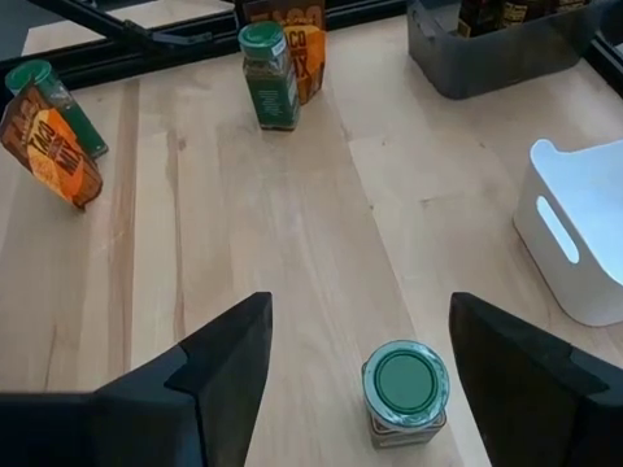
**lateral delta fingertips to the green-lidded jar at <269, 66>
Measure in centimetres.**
My estimate is 6.2 centimeters to the left.

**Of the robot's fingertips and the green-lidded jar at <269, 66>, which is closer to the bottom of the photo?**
The robot's fingertips are nearer the bottom of the photo than the green-lidded jar at <269, 66>.

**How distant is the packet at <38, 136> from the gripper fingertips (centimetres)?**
Roughly 40.8 centimeters.

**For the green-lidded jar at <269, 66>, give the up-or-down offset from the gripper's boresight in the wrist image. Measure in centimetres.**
A correction of 6.5 centimeters up.

